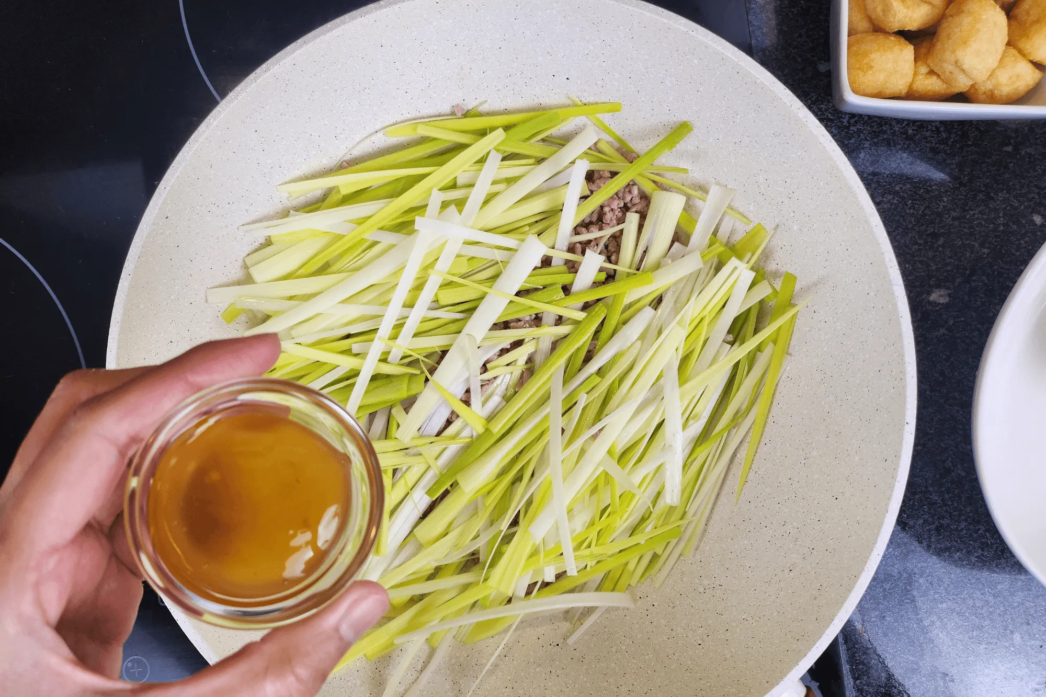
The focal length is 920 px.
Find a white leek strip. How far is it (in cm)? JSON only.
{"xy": [523, 609], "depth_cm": 30.8}
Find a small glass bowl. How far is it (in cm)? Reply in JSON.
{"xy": [339, 549], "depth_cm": 25.4}
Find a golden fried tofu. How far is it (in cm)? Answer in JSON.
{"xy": [879, 64], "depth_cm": 30.5}
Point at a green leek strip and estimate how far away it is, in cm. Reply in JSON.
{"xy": [500, 118], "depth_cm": 31.0}
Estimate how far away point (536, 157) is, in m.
0.321
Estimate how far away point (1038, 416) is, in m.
0.313
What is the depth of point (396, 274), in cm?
31.6
